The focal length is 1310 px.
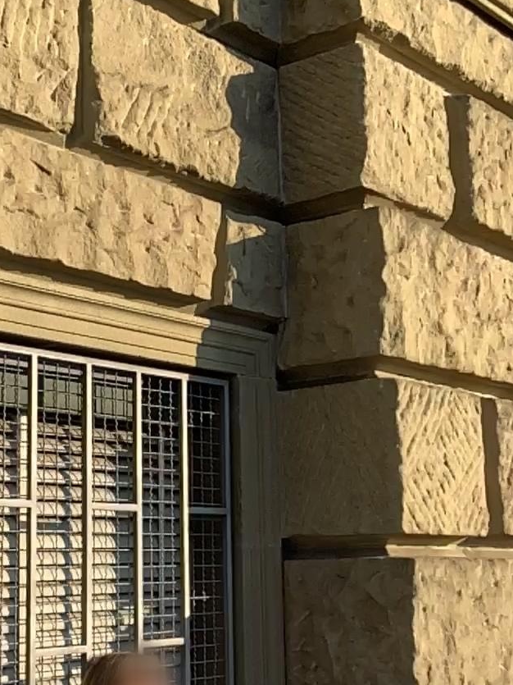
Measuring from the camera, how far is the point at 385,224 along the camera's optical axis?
3774mm

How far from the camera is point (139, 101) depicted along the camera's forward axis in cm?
351

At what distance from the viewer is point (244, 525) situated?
380cm

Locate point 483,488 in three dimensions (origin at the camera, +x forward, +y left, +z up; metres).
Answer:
(3.98, -0.69, -0.44)

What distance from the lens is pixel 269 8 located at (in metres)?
4.02

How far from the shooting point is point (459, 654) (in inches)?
147

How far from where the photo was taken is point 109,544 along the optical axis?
3.52 m

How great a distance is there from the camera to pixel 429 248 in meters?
3.92

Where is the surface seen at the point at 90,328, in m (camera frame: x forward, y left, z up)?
(3.35, 0.43, 0.04)

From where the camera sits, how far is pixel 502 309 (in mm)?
4224

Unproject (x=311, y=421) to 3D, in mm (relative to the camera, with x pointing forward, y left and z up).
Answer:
(3842, -164, -231)

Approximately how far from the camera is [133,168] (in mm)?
3469
